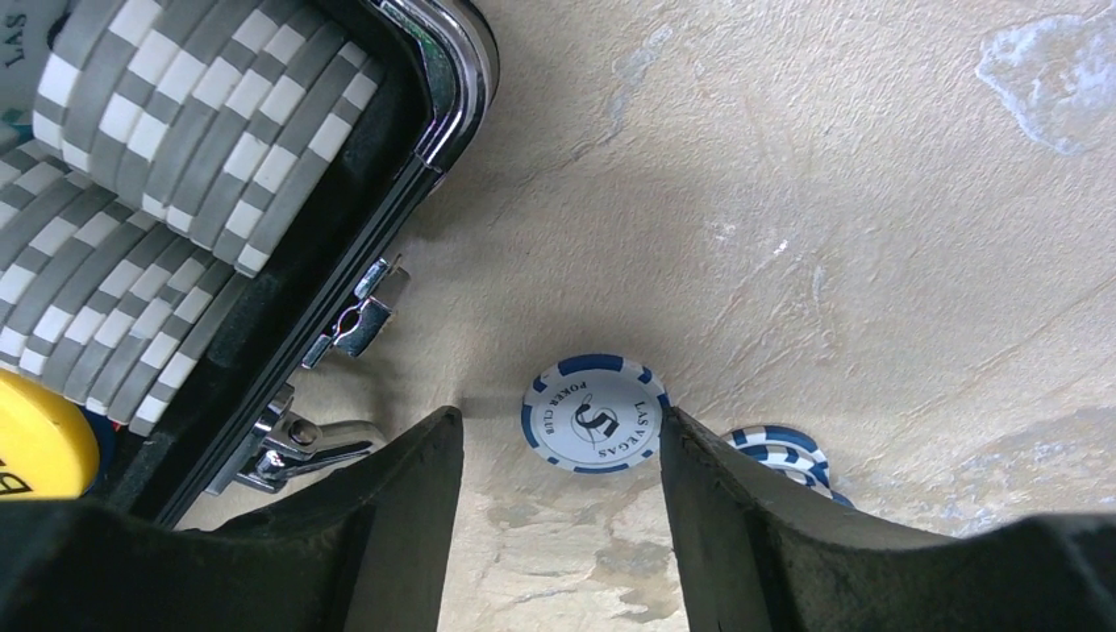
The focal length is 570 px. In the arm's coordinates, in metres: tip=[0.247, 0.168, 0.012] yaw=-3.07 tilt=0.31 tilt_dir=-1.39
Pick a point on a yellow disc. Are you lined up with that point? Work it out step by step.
Yellow disc: pixel (48, 441)
Where the gripper would land: (562, 412)
Error right in the picture: about -0.097 m
Error up in the picture: about 0.022 m (as if seen from straight overhead; perspective puts the point's pixel below the landing spot)
Picture right, in the arm's axes = (cos(yaw), sin(yaw)) = (cos(-3.07), sin(-3.07)) = (-0.997, -0.072)
Picture up, in the arm's axes = (-sin(yaw), cos(yaw)) = (0.072, -0.997)
Move = error right * picture right + error up * picture up = -0.097 * (-0.997, -0.072) + 0.022 * (0.072, -0.997) = (0.098, -0.015) m
New position = tip + move = (0.247, 0.168) + (0.098, -0.015) = (0.345, 0.153) m
Distance to move = sqrt(0.098^2 + (-0.015)^2) = 0.099 m
Lined up (within 0.02 m)? 0.099 >= 0.02, so no
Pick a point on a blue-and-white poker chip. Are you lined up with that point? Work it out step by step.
Blue-and-white poker chip: pixel (594, 400)
Where the gripper would land: (562, 412)
Error right in the picture: about 0.008 m
Error up in the picture: about 0.004 m
Picture right, in the arm's axes = (cos(yaw), sin(yaw)) = (cos(-3.07), sin(-3.07)) = (-0.997, -0.072)
Picture up, in the arm's axes = (-sin(yaw), cos(yaw)) = (0.072, -0.997)
Move = error right * picture right + error up * picture up = 0.008 * (-0.997, -0.072) + 0.004 * (0.072, -0.997) = (-0.008, -0.005) m
New position = tip + move = (0.247, 0.168) + (-0.008, -0.005) = (0.239, 0.163) m
Distance to move = sqrt((-0.008)^2 + (-0.005)^2) = 0.009 m
Lined up (within 0.02 m)? 0.009 < 0.02, so yes
